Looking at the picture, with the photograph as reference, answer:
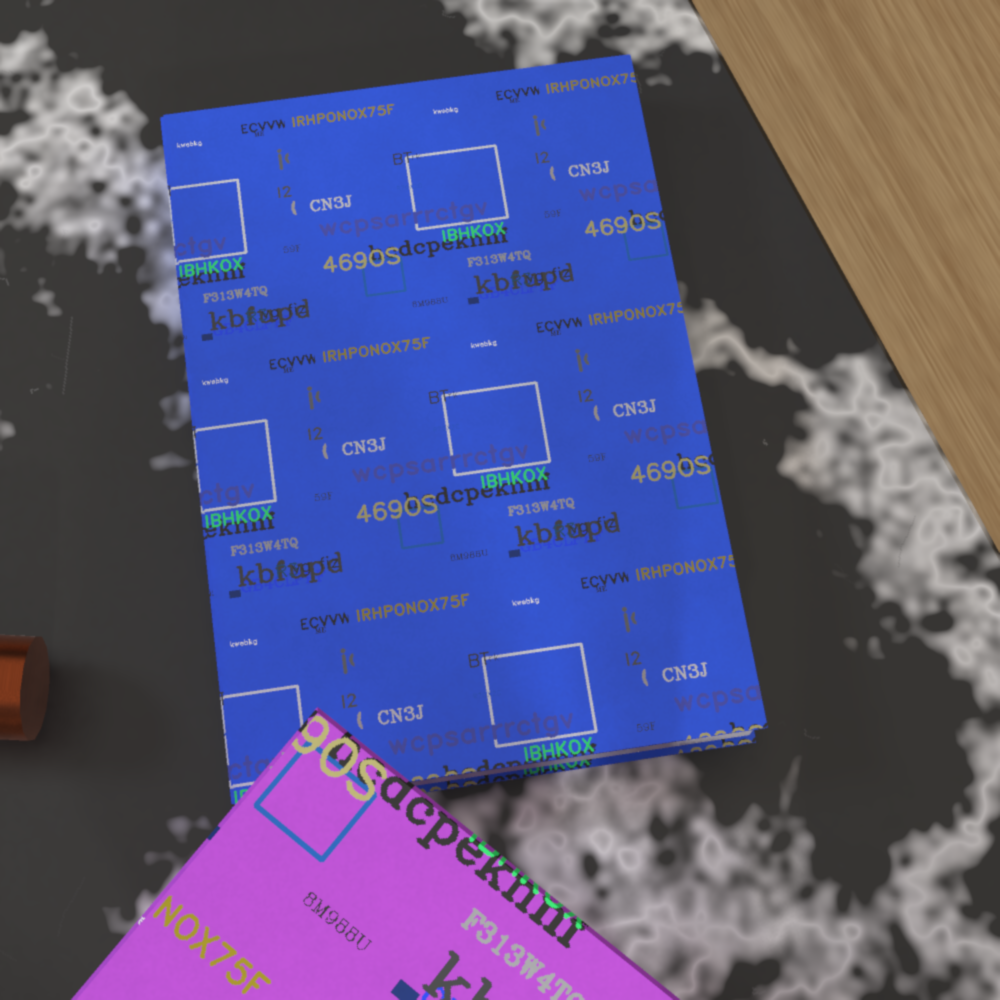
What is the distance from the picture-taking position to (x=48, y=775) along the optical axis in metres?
0.450

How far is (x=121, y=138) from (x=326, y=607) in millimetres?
163

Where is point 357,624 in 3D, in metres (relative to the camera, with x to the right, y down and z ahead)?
(-0.036, 0.032, 0.442)

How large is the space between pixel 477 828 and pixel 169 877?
0.260 feet

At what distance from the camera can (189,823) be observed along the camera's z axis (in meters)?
0.446

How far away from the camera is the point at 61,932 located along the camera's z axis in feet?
1.434

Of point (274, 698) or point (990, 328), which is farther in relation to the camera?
point (990, 328)

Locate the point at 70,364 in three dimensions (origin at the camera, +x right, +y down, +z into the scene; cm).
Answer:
(-12.0, -3.8, 48.6)

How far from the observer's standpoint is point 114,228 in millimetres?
500

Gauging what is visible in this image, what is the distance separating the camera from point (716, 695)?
436mm

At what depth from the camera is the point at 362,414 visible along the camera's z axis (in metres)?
0.460

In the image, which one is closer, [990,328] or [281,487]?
[281,487]

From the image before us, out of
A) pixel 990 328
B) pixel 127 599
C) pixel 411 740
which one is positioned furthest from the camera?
pixel 990 328

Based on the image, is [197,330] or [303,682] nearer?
[303,682]

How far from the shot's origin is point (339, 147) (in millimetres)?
485

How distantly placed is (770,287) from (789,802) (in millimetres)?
146

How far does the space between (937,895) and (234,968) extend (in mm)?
236

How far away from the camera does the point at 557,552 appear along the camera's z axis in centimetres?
44.8

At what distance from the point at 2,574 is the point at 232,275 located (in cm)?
10.2

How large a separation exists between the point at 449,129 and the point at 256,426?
0.336 feet

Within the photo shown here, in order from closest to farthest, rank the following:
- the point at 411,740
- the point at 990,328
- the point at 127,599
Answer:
the point at 411,740
the point at 127,599
the point at 990,328

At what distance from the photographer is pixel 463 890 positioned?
26.6 cm

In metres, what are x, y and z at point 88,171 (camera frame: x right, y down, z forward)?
(-0.120, -0.096, 0.506)
